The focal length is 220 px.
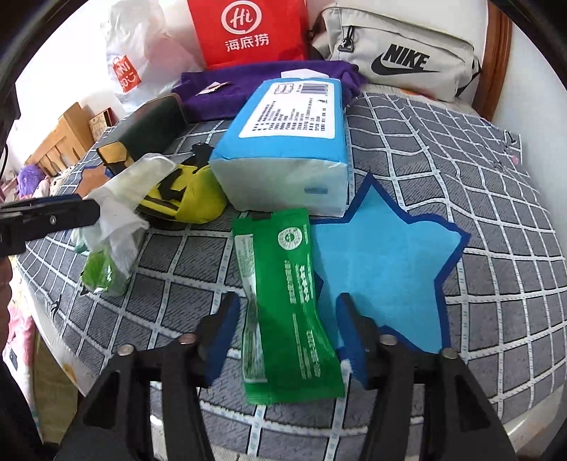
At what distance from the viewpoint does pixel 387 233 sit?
14.4cm

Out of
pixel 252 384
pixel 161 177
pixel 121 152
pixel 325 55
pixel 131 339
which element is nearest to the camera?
pixel 252 384

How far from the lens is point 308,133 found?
0.128 m

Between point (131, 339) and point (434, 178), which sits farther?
point (434, 178)

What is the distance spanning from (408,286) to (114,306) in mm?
226

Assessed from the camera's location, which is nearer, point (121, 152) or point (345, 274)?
point (345, 274)

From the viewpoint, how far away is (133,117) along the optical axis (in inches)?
8.14

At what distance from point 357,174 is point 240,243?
11.7 centimetres

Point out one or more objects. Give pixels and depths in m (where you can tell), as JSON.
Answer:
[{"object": "checked table", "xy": [461, 177], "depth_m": 0.168}, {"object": "long green wipes packet", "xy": [284, 309], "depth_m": 0.122}, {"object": "blue star mat", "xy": [386, 262], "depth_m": 0.132}, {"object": "big blue tissue pack", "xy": [284, 142], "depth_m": 0.125}, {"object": "Nike bag", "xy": [400, 60]}]

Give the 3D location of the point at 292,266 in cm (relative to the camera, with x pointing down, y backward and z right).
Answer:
(1.6, -13.5, 0.3)

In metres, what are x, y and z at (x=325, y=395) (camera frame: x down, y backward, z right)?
(0.082, -0.093, 0.020)

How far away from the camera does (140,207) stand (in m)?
0.148

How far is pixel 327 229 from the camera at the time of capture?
152mm

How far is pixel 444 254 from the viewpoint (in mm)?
127

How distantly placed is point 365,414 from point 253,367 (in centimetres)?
7.0

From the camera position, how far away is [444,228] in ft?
0.443

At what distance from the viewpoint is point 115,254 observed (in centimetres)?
12.8

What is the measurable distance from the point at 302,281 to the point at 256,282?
0.091 ft
